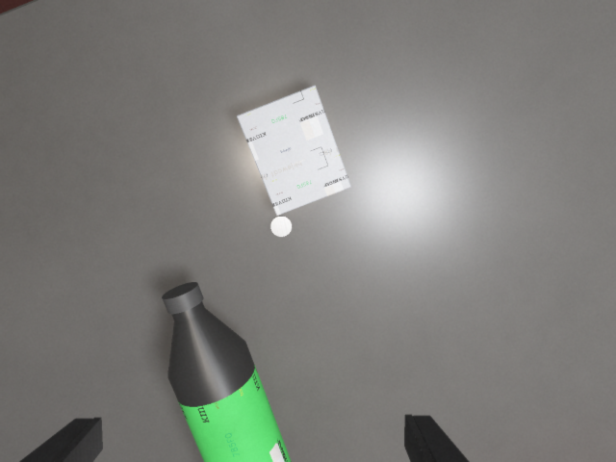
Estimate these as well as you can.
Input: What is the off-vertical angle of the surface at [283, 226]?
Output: Roughly 90°.
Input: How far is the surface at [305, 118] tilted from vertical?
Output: Roughly 90°.
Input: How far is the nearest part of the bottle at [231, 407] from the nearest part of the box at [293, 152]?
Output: Roughly 8.4cm.
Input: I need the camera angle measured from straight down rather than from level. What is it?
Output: Roughly 14°.
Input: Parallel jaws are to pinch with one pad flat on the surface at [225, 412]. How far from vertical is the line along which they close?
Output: Roughly 14°.
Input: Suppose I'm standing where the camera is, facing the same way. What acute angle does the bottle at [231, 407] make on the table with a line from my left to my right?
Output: Roughly 73°.
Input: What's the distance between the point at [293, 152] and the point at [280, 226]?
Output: Roughly 6.8cm.
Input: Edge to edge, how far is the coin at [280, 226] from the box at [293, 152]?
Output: Roughly 0.5cm.
